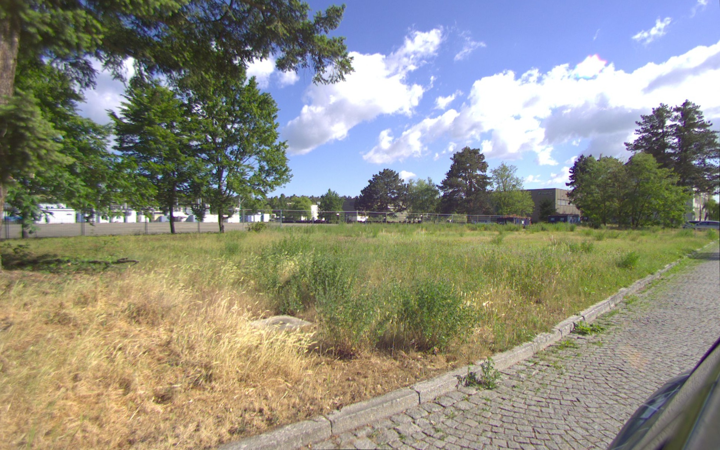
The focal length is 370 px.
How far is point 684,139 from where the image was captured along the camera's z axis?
215 feet

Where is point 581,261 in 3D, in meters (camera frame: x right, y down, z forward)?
(5.72, 0.98, 9.40)

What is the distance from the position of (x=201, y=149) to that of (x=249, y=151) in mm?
3166

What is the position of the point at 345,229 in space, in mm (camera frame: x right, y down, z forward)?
(-760, 661, 29203)

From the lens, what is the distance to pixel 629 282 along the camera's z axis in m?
8.49

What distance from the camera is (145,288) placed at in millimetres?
5722

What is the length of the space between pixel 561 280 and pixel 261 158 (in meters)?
22.9

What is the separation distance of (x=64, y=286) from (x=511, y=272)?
776 centimetres

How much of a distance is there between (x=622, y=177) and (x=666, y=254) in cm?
4464

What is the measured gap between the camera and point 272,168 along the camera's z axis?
28259 mm

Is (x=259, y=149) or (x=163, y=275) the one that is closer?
(x=163, y=275)

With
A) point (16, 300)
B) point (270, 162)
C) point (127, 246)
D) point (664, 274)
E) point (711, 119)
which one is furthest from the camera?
point (711, 119)

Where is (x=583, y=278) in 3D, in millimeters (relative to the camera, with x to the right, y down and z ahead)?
(4844, 1177, 7911)

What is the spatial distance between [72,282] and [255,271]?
2871 mm

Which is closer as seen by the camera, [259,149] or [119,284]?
[119,284]

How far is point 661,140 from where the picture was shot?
60886mm

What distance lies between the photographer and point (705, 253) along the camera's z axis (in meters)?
17.1

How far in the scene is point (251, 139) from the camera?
23.5 meters

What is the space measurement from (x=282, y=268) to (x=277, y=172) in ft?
69.8

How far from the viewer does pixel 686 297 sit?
7319mm

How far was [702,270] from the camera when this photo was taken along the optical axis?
1119cm

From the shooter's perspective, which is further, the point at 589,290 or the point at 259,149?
the point at 259,149

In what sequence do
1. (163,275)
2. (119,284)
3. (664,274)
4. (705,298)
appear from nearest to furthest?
1. (119,284)
2. (163,275)
3. (705,298)
4. (664,274)
